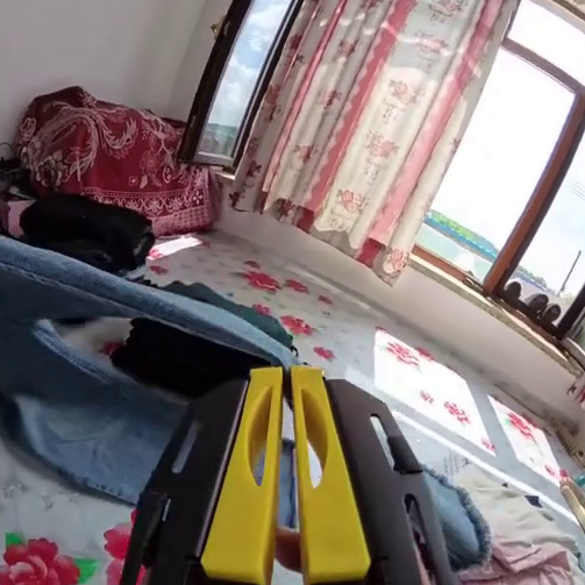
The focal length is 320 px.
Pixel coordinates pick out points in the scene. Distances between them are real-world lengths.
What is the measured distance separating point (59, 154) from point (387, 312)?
2051mm

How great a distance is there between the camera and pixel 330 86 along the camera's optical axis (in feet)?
5.915

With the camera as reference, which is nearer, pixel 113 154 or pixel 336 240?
pixel 113 154

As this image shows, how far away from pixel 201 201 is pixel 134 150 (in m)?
0.635

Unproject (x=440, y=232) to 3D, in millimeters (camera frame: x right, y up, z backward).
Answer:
(1054, 470, -2249)

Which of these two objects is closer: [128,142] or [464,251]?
[128,142]

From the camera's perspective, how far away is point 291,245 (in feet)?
7.112

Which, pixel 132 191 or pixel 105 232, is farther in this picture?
pixel 132 191

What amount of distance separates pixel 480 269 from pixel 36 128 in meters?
2.833

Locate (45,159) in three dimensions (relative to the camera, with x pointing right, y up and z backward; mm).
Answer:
(-1042, 650, -1151)

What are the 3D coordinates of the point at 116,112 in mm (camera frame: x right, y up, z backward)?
(-823, 936, -1378)

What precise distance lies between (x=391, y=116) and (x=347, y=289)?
3.684 ft

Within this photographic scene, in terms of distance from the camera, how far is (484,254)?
2210mm

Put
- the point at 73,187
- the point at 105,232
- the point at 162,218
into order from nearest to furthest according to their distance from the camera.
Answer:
the point at 105,232, the point at 73,187, the point at 162,218

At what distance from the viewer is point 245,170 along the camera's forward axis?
2.041m

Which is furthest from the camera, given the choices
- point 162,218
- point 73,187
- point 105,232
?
point 162,218

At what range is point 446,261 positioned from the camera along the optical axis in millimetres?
2247

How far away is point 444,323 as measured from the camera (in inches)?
81.86

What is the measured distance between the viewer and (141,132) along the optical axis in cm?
149.1

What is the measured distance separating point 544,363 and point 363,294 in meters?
1.448

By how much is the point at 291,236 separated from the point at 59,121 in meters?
1.475

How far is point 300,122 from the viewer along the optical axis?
6.261 ft

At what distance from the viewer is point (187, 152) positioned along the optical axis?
1.755 meters
